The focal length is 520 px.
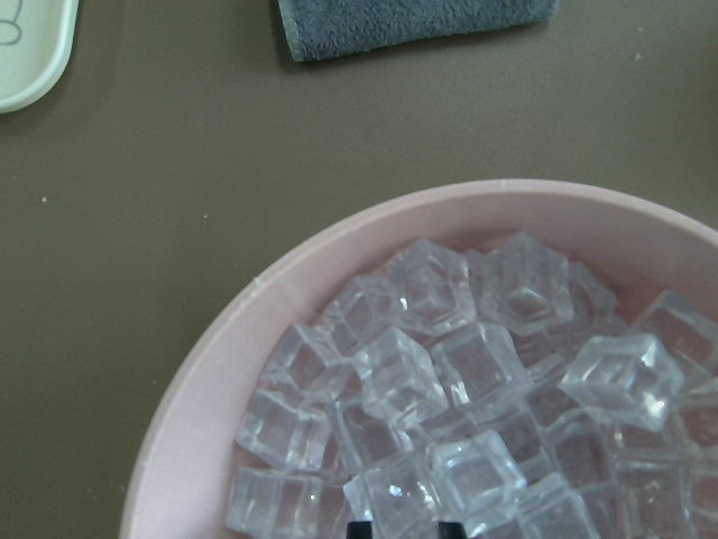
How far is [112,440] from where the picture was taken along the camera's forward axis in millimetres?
228

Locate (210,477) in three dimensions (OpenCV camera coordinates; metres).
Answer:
(-0.047, 0.066, 0.164)

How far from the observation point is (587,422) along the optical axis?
16.7 cm

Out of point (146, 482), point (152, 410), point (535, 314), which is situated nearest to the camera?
point (146, 482)

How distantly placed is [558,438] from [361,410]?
0.211 feet

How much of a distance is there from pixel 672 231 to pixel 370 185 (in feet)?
0.428

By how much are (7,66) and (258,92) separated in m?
0.118

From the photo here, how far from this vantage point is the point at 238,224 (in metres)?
0.235

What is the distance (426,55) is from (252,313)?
0.161 m

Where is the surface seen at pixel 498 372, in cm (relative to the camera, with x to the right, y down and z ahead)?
(4.5, 3.4, 16.8)

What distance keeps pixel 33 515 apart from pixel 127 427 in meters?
0.056

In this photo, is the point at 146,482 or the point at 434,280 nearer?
the point at 146,482

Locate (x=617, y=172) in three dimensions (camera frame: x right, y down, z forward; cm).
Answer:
(11.6, -4.3, 23.3)

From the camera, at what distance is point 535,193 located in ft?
0.428

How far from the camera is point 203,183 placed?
237mm

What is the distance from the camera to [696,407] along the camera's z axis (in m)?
0.158

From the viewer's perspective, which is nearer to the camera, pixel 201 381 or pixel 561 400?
pixel 201 381

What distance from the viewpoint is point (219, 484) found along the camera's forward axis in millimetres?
170

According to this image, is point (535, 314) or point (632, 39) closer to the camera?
point (535, 314)

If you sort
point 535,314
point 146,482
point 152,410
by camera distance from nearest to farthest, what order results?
point 146,482 < point 535,314 < point 152,410

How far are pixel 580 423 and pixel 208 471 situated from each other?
119mm

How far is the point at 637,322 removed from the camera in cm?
16.1

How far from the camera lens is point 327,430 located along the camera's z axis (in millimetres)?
176
